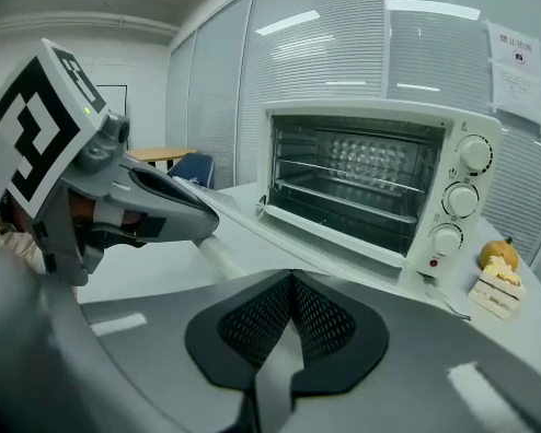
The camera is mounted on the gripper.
Prompt: does the surface at (263, 115) exceed 17 cm in distance from the camera
Response: Yes.

Prompt: Find the distance between the surface at (273, 56) and the camera. A rough figure will do.
Response: Approx. 79 cm.

Prompt: So how far is the surface at (197, 293) from the surface at (334, 46)? A rough figure will do.
Response: Approx. 110 cm.

Prompt: depth of the surface at (197, 293)
A rough figure will do.
Response: Approx. 8 cm.

Prompt: Report the depth difference of the surface at (334, 46) with respect to the surface at (304, 102). A rough figure will do.
Response: Approx. 31 cm.

Prompt: camera to the surface at (211, 119) distance pls
A rough figure will do.
Response: Approx. 141 cm.

Prompt: what is distance of the surface at (289, 309) to the camera
A rough figure will do.
Response: Approx. 11 cm.

